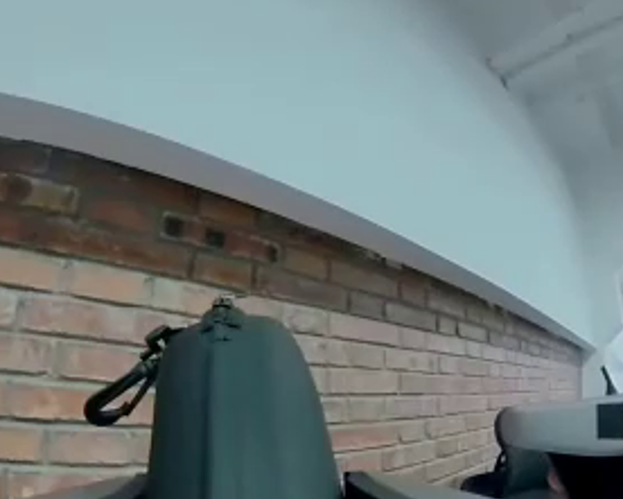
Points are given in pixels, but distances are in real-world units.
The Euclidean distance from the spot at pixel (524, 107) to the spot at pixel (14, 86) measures 97.1in.
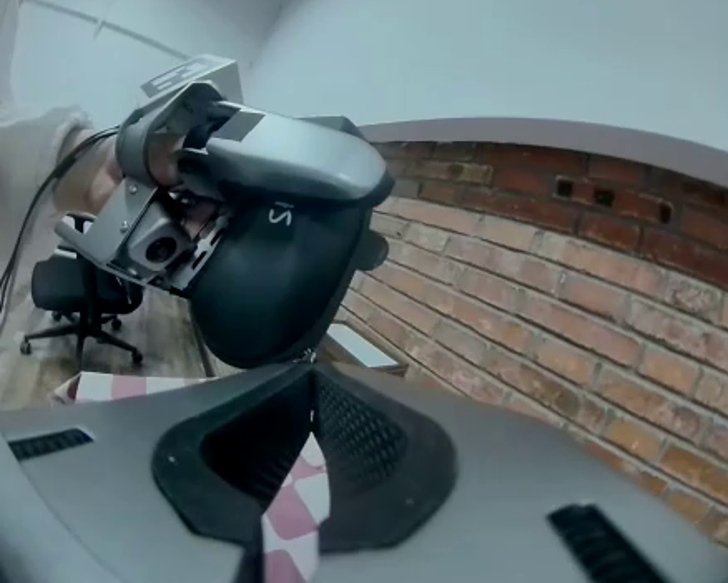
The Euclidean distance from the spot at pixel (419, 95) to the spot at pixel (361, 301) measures 21.4in.
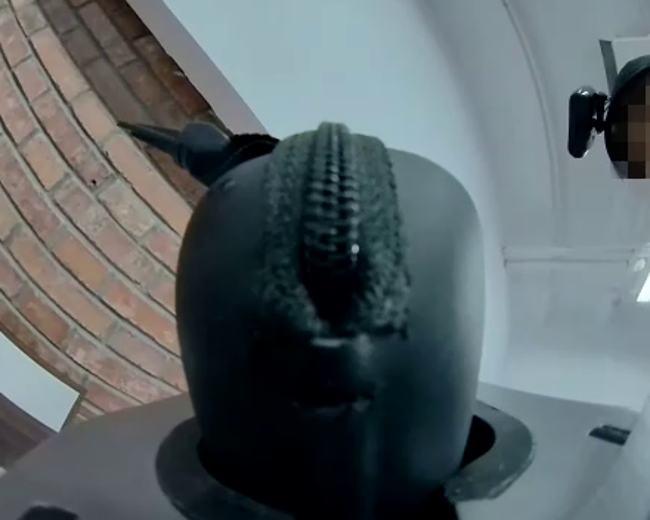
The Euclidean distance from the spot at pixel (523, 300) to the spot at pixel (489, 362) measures 38.9in.
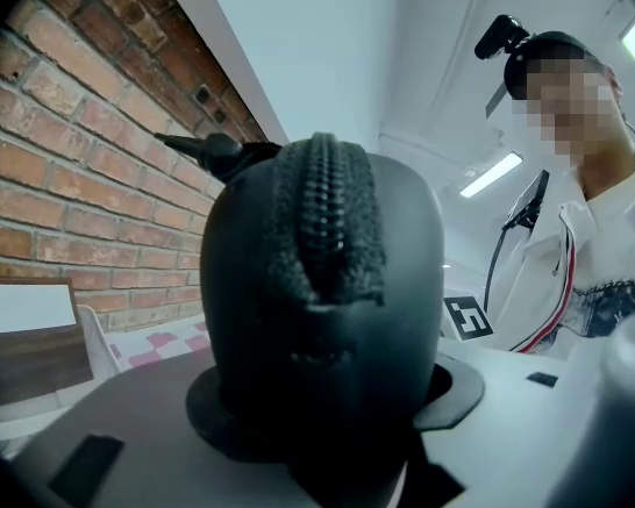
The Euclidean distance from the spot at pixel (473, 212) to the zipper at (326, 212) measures 134.5in.
